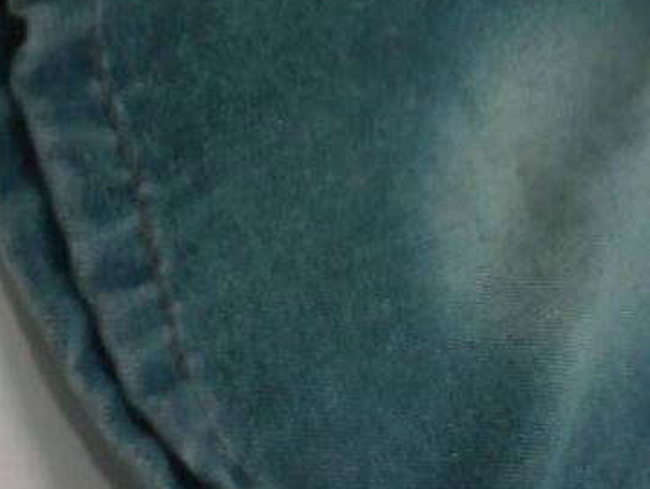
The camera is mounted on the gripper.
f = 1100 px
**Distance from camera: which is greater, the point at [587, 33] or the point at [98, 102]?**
My answer is the point at [587, 33].

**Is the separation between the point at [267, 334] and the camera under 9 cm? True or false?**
False

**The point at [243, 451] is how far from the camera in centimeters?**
I'd estimate 18.9 cm.

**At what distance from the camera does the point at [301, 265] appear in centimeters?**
About 20.4 cm from the camera.

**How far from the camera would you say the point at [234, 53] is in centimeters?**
Depth: 19.5 cm.

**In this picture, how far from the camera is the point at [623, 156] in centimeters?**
Estimated at 27.9 cm.

